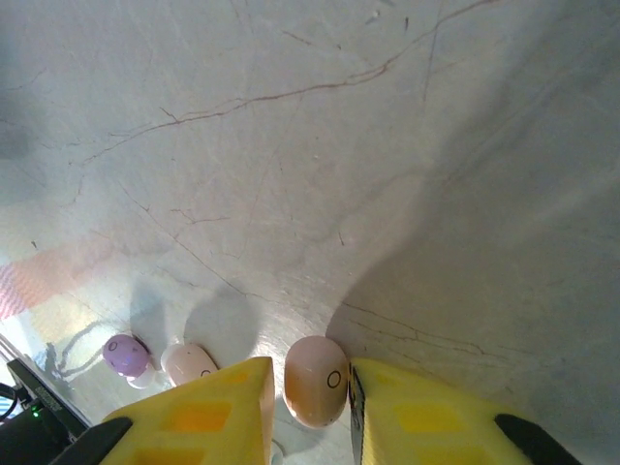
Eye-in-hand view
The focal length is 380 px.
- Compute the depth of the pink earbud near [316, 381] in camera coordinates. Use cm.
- roughly 8.6 centimeters
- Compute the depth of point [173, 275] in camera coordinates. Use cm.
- roughly 13.3 centimeters
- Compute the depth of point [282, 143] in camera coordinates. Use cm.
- roughly 8.2 centimeters
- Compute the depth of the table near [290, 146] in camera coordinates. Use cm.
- roughly 8.2 centimeters
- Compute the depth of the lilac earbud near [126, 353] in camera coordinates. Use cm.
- roughly 16.7 centimeters
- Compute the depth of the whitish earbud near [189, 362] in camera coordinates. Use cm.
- roughly 13.5 centimeters
